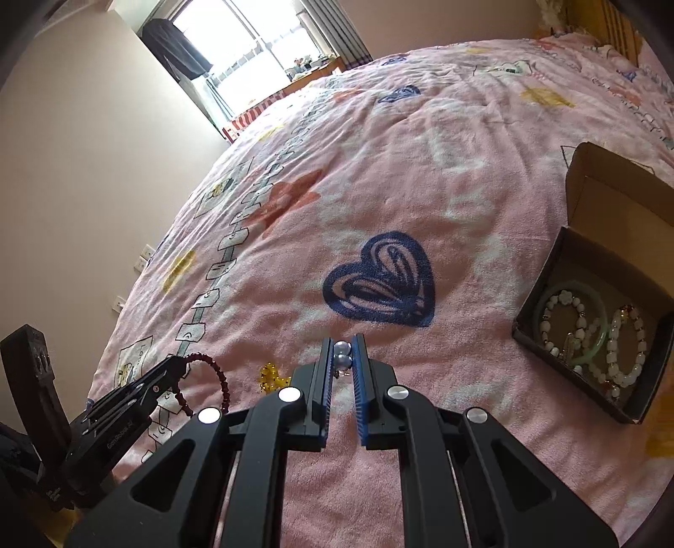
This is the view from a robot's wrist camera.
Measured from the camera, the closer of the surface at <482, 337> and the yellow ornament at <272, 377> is the surface at <482, 337>.
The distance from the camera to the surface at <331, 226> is 34.0 centimetres.
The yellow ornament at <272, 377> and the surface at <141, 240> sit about 159.4 centimetres from each other.
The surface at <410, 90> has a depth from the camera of 53.1 centimetres.
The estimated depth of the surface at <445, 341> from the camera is 20.7 centimetres.
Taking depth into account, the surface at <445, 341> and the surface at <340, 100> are 78.3 centimetres apart.
